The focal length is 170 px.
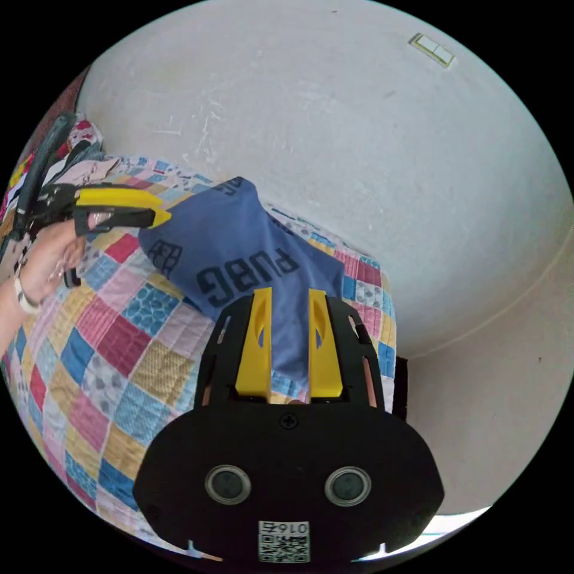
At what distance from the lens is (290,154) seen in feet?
1.14

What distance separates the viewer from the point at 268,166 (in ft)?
1.26

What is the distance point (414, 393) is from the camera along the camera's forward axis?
0.84 metres

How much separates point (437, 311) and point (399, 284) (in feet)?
0.96

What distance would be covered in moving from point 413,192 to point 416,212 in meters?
0.06

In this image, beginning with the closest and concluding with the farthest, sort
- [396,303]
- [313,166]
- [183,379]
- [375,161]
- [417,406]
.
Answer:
[183,379] < [375,161] < [313,166] < [396,303] < [417,406]

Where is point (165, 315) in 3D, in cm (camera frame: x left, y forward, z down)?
(18.8, 21.5, 3.7)

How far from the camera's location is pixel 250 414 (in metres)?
0.05

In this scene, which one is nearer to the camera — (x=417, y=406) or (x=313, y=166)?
(x=313, y=166)

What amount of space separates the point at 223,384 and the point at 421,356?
1333 mm

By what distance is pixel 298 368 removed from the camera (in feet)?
0.77

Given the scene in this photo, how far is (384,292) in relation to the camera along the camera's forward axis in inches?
15.79

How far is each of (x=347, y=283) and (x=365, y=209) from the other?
221mm

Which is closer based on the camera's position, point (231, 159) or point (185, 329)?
point (185, 329)

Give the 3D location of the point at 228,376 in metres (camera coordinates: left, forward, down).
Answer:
(0.025, 0.062, 0.035)

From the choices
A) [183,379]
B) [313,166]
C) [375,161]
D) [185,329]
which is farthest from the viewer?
[313,166]

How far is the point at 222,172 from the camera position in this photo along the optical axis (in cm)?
42.4

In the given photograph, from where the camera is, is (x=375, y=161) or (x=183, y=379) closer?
(x=183, y=379)

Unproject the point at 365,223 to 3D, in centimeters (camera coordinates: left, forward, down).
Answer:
(-22.4, 43.4, -19.6)

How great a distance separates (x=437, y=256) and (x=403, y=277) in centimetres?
14.6

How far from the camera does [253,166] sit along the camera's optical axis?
394 millimetres

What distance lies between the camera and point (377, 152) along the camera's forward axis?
28.3 centimetres

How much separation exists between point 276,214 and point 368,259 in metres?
0.30
